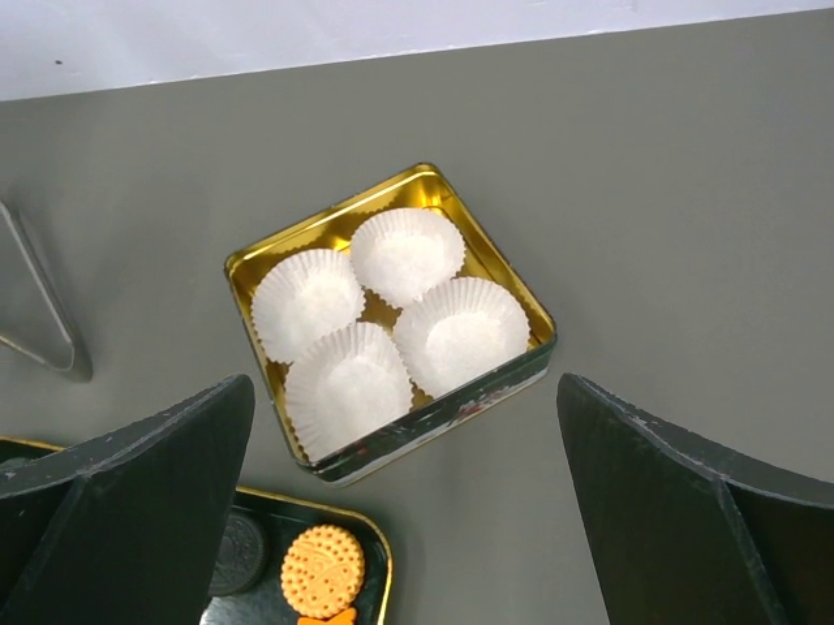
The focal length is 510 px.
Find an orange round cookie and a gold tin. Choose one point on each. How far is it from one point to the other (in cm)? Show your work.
Orange round cookie: pixel (322, 569), depth ≈ 28.9 cm
Gold tin: pixel (421, 188), depth ≈ 39.1 cm
Offset in the image plane ≈ 24.9 cm
Depth offset = 39.1 - 28.9 = 10.2 cm
Distance = sqrt(offset in the image plane^2 + depth offset^2) = sqrt(24.9^2 + 10.2^2) = 26.9 cm
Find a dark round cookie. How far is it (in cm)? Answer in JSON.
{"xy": [241, 559], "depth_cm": 29.8}
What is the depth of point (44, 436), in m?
0.37
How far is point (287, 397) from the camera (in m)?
0.31
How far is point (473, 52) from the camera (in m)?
0.51
